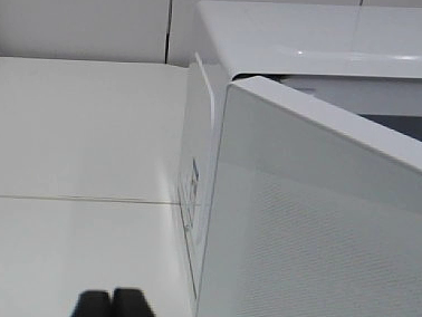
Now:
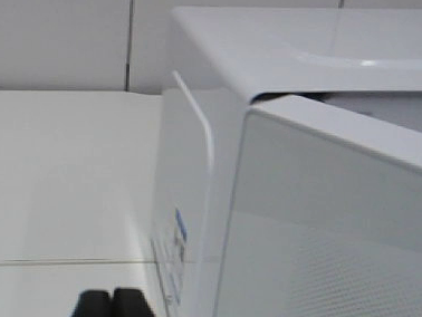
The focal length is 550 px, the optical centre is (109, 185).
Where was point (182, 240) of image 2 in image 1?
[196, 180]
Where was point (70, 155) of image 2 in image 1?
[114, 117]
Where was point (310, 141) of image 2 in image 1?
[265, 105]
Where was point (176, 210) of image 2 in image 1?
[193, 159]
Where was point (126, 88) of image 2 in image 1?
[165, 61]
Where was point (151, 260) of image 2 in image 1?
[176, 202]
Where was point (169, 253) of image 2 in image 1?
[188, 192]
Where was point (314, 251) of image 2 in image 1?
[265, 175]
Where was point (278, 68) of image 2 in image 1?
[258, 56]
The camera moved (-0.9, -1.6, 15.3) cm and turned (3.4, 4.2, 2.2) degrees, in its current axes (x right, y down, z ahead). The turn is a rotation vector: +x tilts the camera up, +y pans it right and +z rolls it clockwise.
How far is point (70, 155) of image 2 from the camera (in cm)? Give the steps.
In image 1: (114, 117)
Lens distortion: small
Corrected for the turn = (114, 117) rotated by (-3.4, -4.2, -2.2) degrees = (72, 150)
Parallax in y = 150 − 155 = -5 px, too small to triangulate
Depth ≈ 77.9 cm
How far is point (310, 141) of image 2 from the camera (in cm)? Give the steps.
In image 1: (265, 105)
Lens distortion: small
Corrected for the turn = (265, 105) rotated by (-3.4, -4.2, -2.2) degrees = (219, 134)
Parallax in x = 219 − 310 = -91 px
Pixels from centre = 219 − 109 = 110 px
Depth = (focal length × move right − pixels from centre × move ahead) ÷ parallax = (550 × (-0.9) − 110 × 15.3) ÷ (-91) = (-495 − 1683) ÷ (-91) = -2178 ÷ (-91) = 23.9 cm
